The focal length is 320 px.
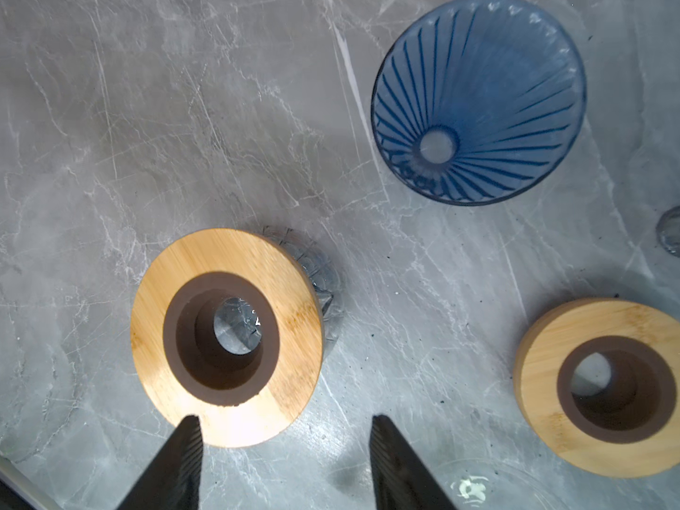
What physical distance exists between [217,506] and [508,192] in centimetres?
31.1

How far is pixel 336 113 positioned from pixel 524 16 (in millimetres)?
122

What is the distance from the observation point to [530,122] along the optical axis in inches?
7.16

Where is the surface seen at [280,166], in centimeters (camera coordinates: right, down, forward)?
(-5.0, -6.7, 25.1)

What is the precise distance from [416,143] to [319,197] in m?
0.078

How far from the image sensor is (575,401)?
0.225 m

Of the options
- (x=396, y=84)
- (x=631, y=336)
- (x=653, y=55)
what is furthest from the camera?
(x=653, y=55)

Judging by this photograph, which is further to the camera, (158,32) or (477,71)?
(158,32)

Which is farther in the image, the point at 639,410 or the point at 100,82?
the point at 100,82

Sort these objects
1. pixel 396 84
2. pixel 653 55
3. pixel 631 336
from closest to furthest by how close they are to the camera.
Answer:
pixel 396 84 → pixel 631 336 → pixel 653 55

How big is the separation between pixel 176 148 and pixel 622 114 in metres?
0.324

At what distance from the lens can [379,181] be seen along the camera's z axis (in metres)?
0.248

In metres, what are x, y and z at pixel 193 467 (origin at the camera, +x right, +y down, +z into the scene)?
(-0.039, 0.053, 0.081)

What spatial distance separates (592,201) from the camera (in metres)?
0.241

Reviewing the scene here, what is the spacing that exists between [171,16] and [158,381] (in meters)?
0.278

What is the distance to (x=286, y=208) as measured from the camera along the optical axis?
252 millimetres

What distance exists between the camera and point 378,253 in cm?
24.9

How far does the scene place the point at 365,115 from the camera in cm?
24.7

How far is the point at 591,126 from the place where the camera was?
9.45 inches

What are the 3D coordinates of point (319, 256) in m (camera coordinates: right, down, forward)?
(-0.018, 0.001, 0.252)

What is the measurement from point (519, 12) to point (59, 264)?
0.384m

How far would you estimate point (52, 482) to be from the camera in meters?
0.272

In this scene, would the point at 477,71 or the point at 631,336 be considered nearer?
the point at 477,71
